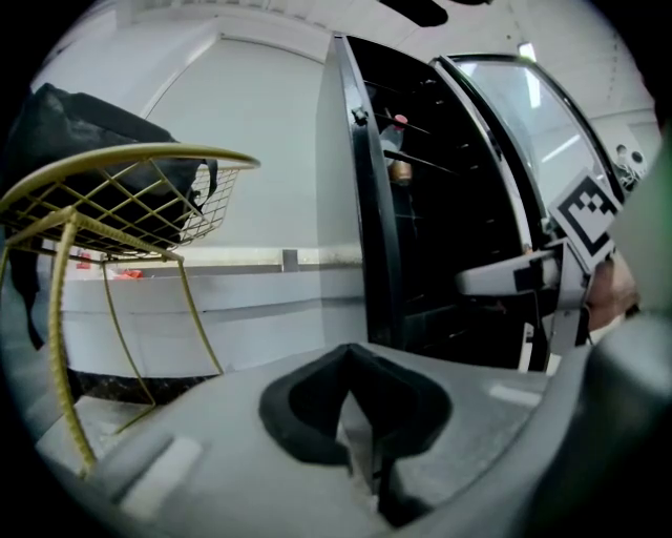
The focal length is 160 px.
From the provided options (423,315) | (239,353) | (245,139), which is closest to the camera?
(423,315)

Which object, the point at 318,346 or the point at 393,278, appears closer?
the point at 393,278

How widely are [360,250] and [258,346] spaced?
49.7 cm

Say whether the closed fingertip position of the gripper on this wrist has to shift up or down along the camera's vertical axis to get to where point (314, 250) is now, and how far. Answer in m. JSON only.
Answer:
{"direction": "up", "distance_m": 0.138}

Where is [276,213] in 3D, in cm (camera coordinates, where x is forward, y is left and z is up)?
(69.1, 29.9, 25.2)

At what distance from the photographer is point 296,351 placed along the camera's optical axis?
1.657 ft

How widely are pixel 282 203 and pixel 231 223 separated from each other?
0.254 metres

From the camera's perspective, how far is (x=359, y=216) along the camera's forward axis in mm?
135

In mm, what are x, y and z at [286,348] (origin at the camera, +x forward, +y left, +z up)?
(489, 185, -275)

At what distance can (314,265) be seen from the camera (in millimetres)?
831

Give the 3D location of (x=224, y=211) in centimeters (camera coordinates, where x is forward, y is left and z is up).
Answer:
(56.8, 49.8, 23.9)

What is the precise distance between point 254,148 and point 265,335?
2.887ft

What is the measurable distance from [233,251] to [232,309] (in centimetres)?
30.1

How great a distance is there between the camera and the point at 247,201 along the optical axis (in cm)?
62.5

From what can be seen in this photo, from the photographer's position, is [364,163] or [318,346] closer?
[364,163]

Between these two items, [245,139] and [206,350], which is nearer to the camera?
[206,350]

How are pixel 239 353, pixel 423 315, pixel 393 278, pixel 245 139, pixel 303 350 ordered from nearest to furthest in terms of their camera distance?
pixel 393 278
pixel 423 315
pixel 239 353
pixel 303 350
pixel 245 139

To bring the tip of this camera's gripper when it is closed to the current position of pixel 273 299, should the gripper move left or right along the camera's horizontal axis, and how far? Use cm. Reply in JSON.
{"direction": "left", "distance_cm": 21.7}

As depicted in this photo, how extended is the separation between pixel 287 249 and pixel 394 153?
614mm

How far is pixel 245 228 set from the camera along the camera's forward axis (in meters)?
0.616

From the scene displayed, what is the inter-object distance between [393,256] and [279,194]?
2.457ft

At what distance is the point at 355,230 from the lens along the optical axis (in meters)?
0.147

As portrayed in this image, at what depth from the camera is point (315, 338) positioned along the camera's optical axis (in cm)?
54.4

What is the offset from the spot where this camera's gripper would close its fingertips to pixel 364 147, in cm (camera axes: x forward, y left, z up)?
(3.1, -1.7, 17.8)

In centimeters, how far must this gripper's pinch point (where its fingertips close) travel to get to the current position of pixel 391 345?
4.5

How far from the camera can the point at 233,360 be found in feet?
1.306

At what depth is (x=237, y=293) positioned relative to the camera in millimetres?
411
